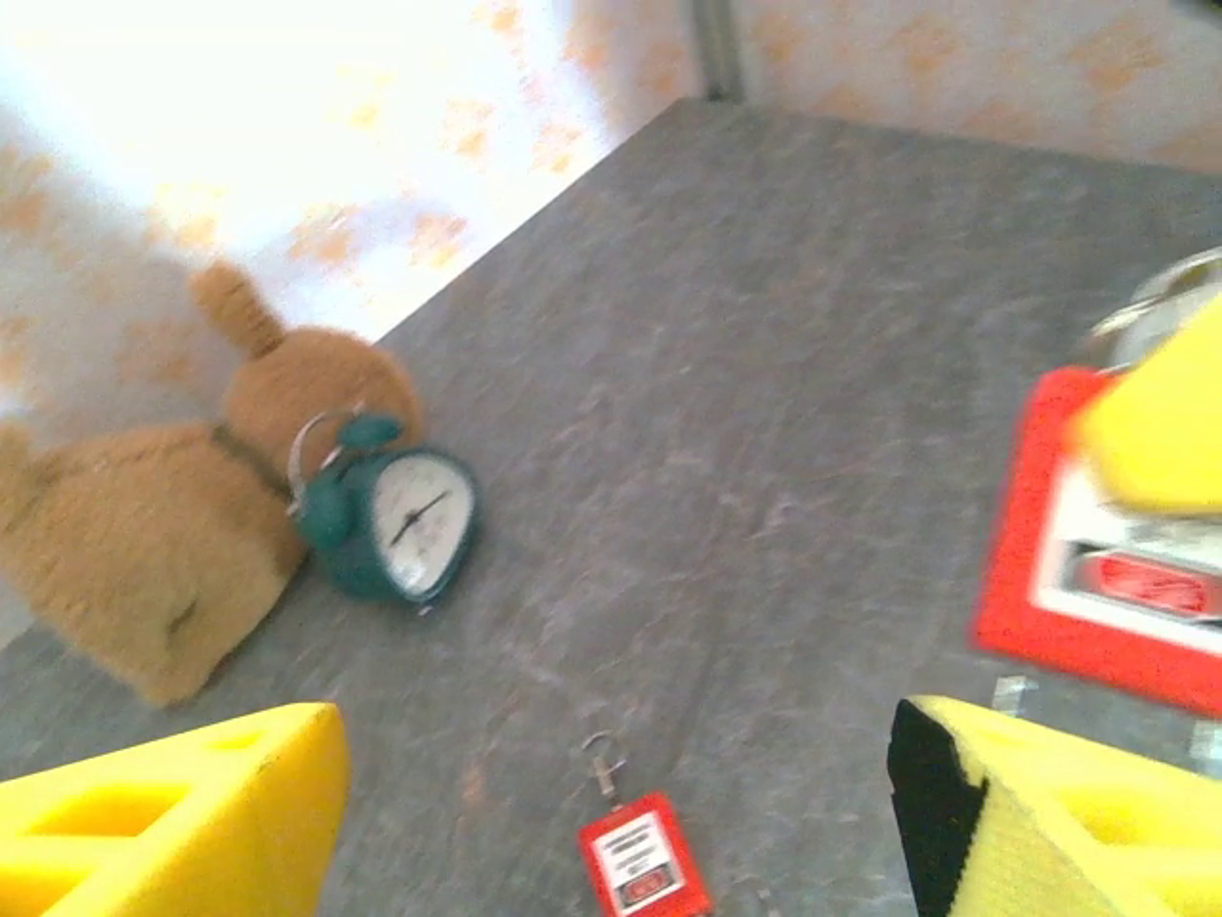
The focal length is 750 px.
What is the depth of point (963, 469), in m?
0.385
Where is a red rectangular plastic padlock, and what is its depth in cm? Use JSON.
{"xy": [638, 854], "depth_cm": 29.3}
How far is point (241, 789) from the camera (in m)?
0.069
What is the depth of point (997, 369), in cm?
41.7
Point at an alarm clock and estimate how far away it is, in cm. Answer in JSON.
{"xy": [384, 514], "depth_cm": 39.4}
